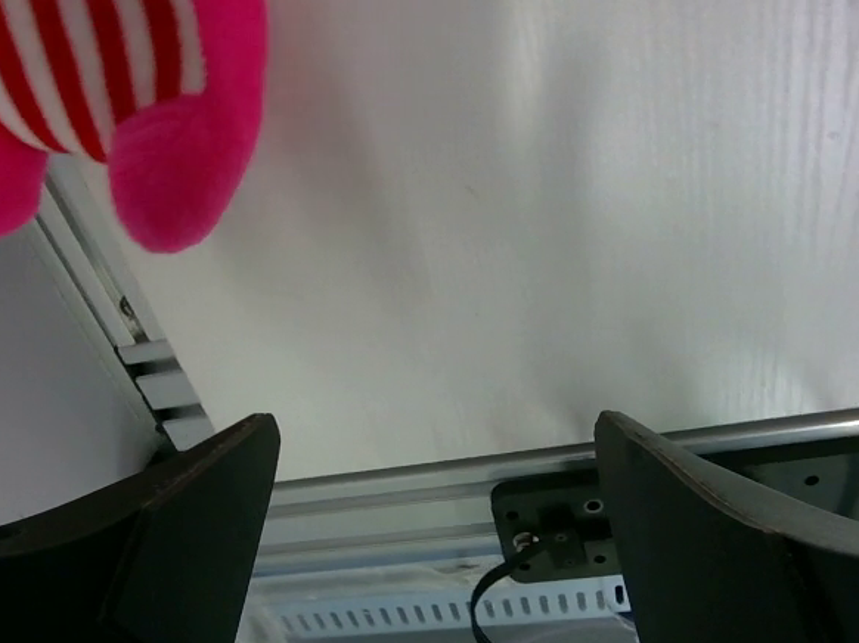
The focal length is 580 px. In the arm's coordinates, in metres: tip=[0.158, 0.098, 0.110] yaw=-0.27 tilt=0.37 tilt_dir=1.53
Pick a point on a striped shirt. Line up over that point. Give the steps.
Striped shirt: at (81, 62)
Spot straight below the gripper: (458, 281)
Gap right in the image ≈ -0.095 m
Gap up in the image ≈ 0.085 m
Image right, in the arm's axes = (cos(yaw), sin(yaw)) = (cos(-0.27), sin(-0.27)) = (0.964, -0.267)
Image up, in the arm's axes = (-sin(yaw), cos(yaw)) = (0.267, 0.964)
Move = gap right * image right + gap up * image up = -0.095 * (0.964, -0.267) + 0.085 * (0.267, 0.964) = (-0.069, 0.107) m
Goal = tip + move = (0.158, 0.098) + (-0.069, 0.107) = (0.089, 0.205) m
Distance to move = sqrt((-0.069)^2 + 0.107^2) = 0.127 m
Lined up before moving (within 0.02 m)? 0.127 >= 0.02, so no
